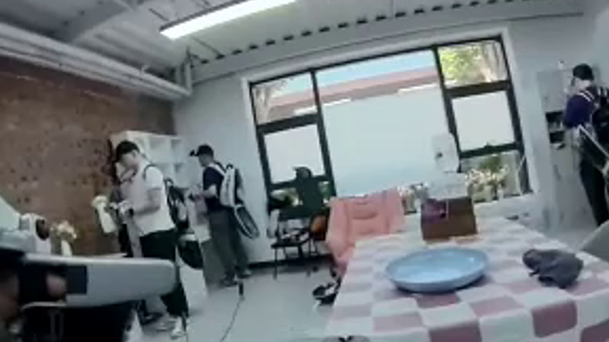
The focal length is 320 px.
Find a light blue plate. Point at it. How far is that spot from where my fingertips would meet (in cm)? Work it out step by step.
Where the fingertips would meet: pixel (329, 332), depth ~ 10.7 cm
Light blue plate: pixel (436, 267), depth ~ 79.1 cm
Ahead = object depth - fingertip depth = 79.1 - 10.7 = 68.4 cm
Right of the fingertips ~ 23.2 cm
Down from the fingertips ~ 16.6 cm
Straight-line distance = sqrt(ahead**2 + right**2 + down**2) = sqrt(68.4**2 + 23.2**2 + 16.6**2) = 74.1 cm
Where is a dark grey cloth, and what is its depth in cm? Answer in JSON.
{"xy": [555, 267], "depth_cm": 56.0}
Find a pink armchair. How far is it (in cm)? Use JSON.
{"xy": [377, 214], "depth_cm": 287.1}
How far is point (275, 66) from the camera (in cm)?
411.8
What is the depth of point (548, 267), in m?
0.568
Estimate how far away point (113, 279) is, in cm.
18.2
